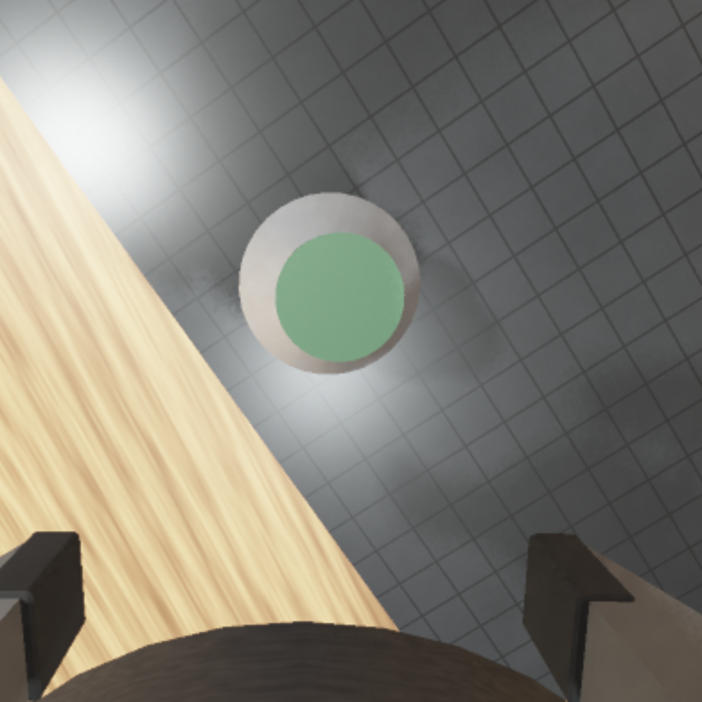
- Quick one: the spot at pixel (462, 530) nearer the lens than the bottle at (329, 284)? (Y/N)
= N.
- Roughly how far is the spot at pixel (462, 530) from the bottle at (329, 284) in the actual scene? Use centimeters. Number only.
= 20.0
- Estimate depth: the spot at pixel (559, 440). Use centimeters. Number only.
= 29.4
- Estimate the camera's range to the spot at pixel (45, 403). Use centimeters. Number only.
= 26.8
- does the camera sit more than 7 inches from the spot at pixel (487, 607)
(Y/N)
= Y.
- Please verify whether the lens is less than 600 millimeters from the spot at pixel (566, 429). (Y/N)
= Y.
